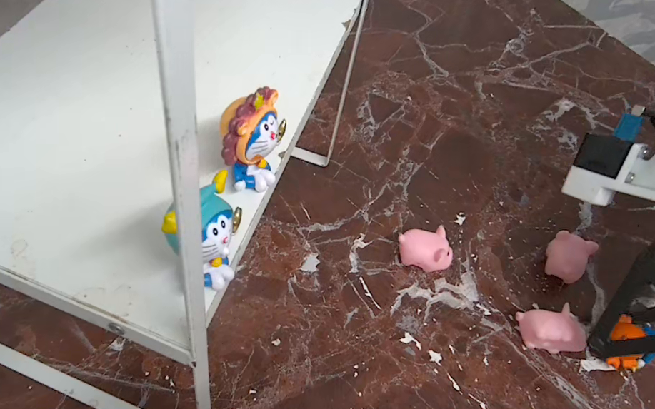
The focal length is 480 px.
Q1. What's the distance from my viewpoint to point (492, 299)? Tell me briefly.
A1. It's about 437 millimetres away.

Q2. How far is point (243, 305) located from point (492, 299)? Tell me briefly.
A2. About 217 millimetres apart.

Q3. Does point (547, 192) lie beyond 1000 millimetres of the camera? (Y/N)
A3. N

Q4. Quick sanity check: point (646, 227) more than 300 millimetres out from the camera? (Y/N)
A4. Y

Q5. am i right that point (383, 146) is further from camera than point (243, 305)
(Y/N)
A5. Y

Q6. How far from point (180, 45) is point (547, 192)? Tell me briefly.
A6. Estimated: 503 millimetres.

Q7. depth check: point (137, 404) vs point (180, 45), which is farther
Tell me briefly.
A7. I think point (137, 404).

